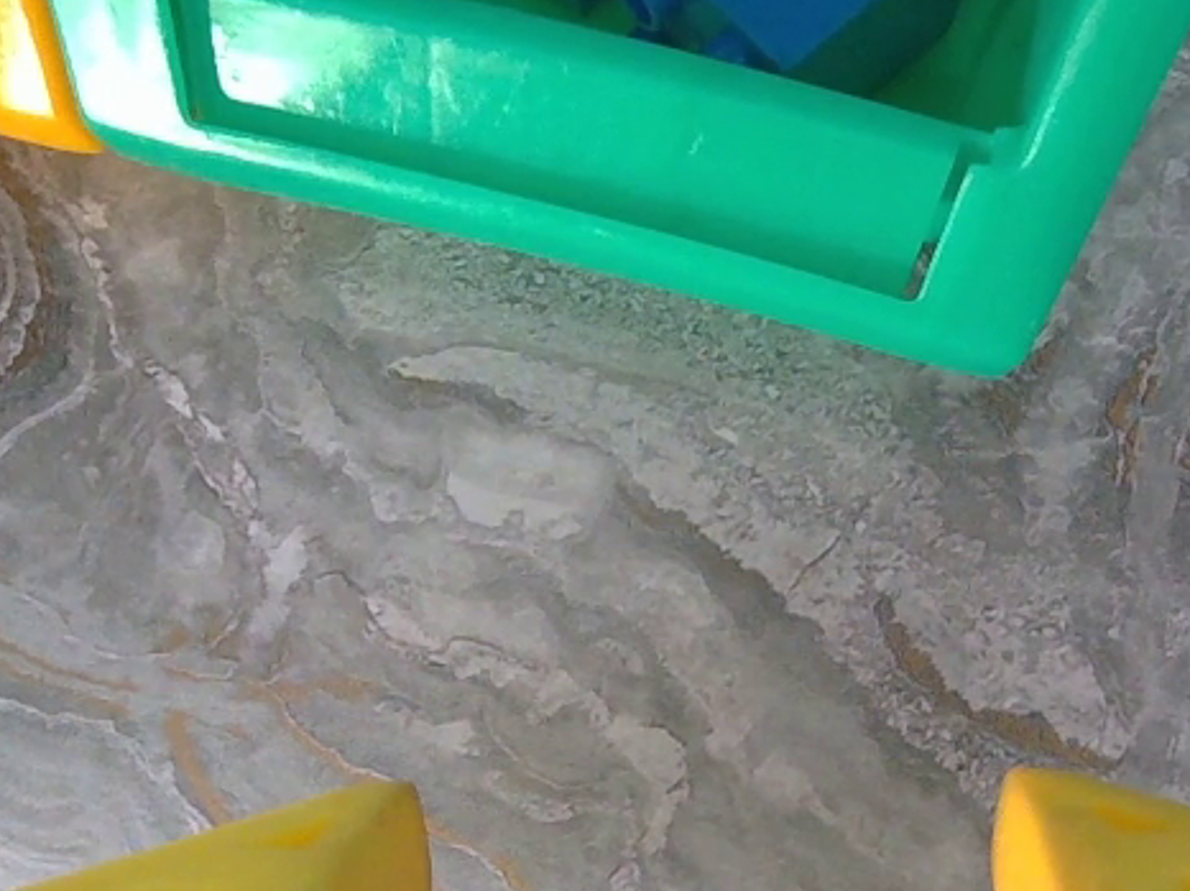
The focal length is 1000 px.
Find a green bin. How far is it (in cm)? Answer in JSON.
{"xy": [522, 116], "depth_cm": 11.4}
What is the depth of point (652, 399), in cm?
15.0
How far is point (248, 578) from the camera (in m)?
0.147
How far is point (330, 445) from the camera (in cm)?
15.0
